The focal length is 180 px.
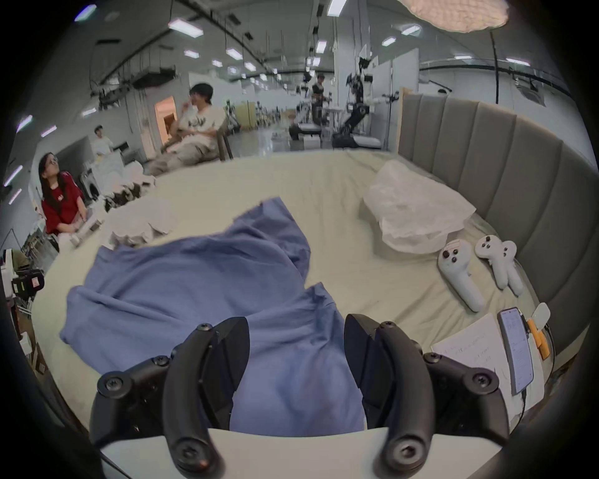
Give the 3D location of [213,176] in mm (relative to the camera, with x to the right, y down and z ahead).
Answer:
(-359, -264, 654)

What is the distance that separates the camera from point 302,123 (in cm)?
340.6

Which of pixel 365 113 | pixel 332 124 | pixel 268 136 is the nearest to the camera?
pixel 365 113

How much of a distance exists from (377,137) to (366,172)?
11.254 feet

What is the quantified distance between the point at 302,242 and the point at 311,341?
17.8 centimetres

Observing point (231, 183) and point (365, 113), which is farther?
point (365, 113)

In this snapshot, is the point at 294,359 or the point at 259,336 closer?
the point at 294,359

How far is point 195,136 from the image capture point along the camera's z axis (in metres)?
1.127

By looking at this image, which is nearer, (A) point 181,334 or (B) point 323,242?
(A) point 181,334

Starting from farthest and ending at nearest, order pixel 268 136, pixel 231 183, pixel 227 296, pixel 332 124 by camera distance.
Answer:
pixel 268 136 > pixel 332 124 > pixel 231 183 > pixel 227 296

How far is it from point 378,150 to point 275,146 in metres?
2.129

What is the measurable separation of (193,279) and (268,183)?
0.380 m

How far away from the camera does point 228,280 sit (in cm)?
25.8

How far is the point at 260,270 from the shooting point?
252mm

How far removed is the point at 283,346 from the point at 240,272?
0.433 ft

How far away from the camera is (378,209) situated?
32.7 cm

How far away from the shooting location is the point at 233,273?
262 millimetres

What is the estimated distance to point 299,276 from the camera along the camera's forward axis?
0.241 m

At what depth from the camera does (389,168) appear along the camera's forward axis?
1.205ft

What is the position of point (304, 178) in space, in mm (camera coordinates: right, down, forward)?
(14, -198, 552)

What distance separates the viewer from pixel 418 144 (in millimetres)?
608

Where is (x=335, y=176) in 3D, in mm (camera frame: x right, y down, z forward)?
(118, -213, 560)

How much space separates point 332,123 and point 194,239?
4164 millimetres
